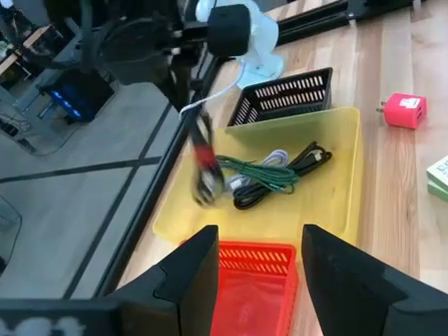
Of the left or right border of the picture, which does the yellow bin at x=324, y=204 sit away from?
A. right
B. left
B
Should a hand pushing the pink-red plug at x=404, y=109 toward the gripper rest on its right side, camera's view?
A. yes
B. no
A
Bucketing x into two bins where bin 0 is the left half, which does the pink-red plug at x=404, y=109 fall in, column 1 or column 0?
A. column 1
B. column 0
A
